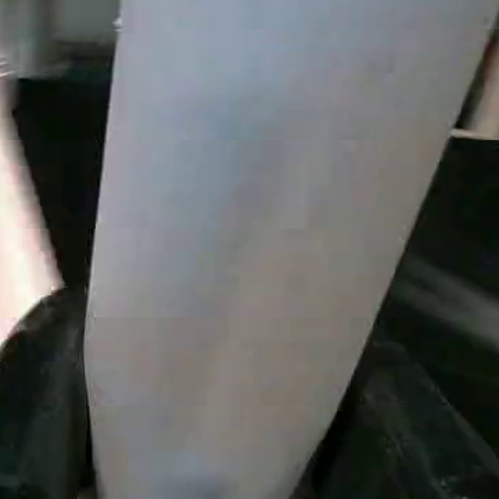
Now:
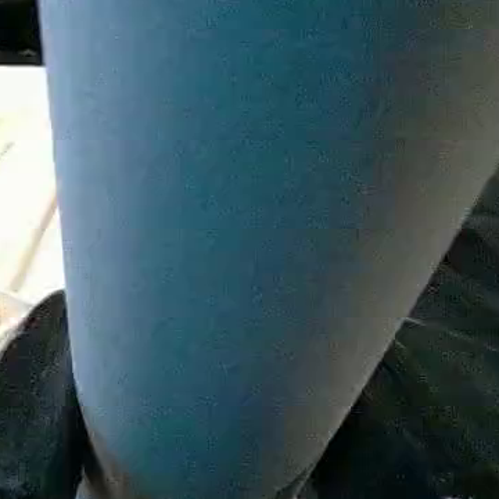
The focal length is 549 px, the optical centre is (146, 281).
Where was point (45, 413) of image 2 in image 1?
on the gripper
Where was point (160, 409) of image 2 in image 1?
moved
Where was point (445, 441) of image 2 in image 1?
on the gripper
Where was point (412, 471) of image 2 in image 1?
on the gripper
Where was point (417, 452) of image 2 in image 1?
on the gripper
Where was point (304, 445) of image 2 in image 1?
on the gripper
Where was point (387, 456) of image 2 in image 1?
on the gripper
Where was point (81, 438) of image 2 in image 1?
on the gripper
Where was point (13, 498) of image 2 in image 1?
on the gripper
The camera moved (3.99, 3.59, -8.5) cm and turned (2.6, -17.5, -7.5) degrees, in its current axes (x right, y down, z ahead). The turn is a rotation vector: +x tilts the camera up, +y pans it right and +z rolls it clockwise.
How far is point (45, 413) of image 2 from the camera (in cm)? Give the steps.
In image 1: it moves with the camera, so can't triangulate
Depth by eye ~ 7.0 cm
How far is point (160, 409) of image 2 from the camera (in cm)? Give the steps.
In image 1: it moved, so can't triangulate
Depth by eye ~ 6.5 cm
